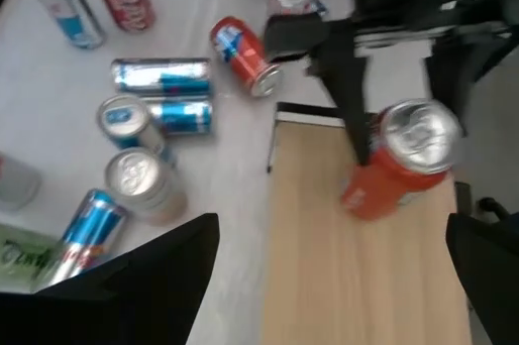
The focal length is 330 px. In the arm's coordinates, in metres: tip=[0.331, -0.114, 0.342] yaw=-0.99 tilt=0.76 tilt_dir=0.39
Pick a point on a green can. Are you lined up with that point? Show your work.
Green can: pixel (12, 250)
Going straight down, the gripper lands at: (273, 275)
Offset right in the picture ≈ -0.256 m
Offset up in the picture ≈ 0.025 m
Picture right, in the arm's axes = (cos(yaw), sin(yaw)) = (cos(-0.99), sin(-0.99)) = (0.549, -0.836)
Picture up, in the arm's axes = (-sin(yaw), cos(yaw)) = (0.836, 0.549)
Move = offset right × picture right + offset up × picture up = -0.256 × (0.549, -0.836) + 0.025 × (0.836, 0.549) = (-0.120, 0.228) m
Goal = tip + move = (0.331, -0.114) + (-0.120, 0.228) = (0.211, 0.114) m
Distance to move = √((-0.120)² + 0.228²) = 0.258 m
Lined up (within 0.02 m)? 0.258 ≥ 0.02, so no
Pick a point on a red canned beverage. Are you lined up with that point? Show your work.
Red canned beverage: pixel (414, 127)
Going straight down, the gripper lands at: (273, 275)
Offset right in the picture ≈ 0.075 m
Offset up in the picture ≈ 0.082 m
Picture right, in the arm's axes = (cos(yaw), sin(yaw)) = (cos(-0.99), sin(-0.99)) = (0.549, -0.836)
Picture up, in the arm's axes = (-sin(yaw), cos(yaw)) = (0.836, 0.549)
Move = offset right × picture right + offset up × picture up = 0.075 × (0.549, -0.836) + 0.082 × (0.836, 0.549) = (0.110, -0.018) m
Goal = tip + move = (0.331, -0.114) + (0.110, -0.018) = (0.441, -0.132) m
Distance to move = √(0.110² + (-0.018)²) = 0.111 m
Lined up (within 0.02 m)? 0.111 ≥ 0.02, so no
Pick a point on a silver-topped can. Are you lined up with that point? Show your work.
Silver-topped can: pixel (125, 121)
Going straight down, the gripper lands at: (273, 275)
Offset right in the picture ≈ -0.158 m
Offset up in the picture ≈ 0.151 m
Picture right, in the arm's axes = (cos(yaw), sin(yaw)) = (cos(-0.99), sin(-0.99)) = (0.549, -0.836)
Picture up, in the arm's axes = (-sin(yaw), cos(yaw)) = (0.836, 0.549)
Move = offset right × picture right + offset up × picture up = -0.158 × (0.549, -0.836) + 0.151 × (0.836, 0.549) = (0.039, 0.215) m
Goal = tip + move = (0.331, -0.114) + (0.039, 0.215) = (0.370, 0.101) m
Distance to move = √(0.039² + 0.215²) = 0.219 m
Lined up (within 0.02 m)? 0.219 ≥ 0.02, so no
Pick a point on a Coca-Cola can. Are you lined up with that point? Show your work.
Coca-Cola can: pixel (6, 180)
Going straight down, the gripper lands at: (273, 275)
Offset right in the picture ≈ -0.302 m
Offset up in the picture ≈ 0.107 m
Picture right, in the arm's axes = (cos(yaw), sin(yaw)) = (cos(-0.99), sin(-0.99)) = (0.549, -0.836)
Picture up, in the arm's axes = (-sin(yaw), cos(yaw)) = (0.836, 0.549)
Move = offset right × picture right + offset up × picture up = -0.302 × (0.549, -0.836) + 0.107 × (0.836, 0.549) = (-0.076, 0.311) m
Goal = tip + move = (0.331, -0.114) + (-0.076, 0.311) = (0.255, 0.197) m
Distance to move = √((-0.076)² + 0.311²) = 0.320 m
Lined up (within 0.02 m)? 0.320 ≥ 0.02, so no
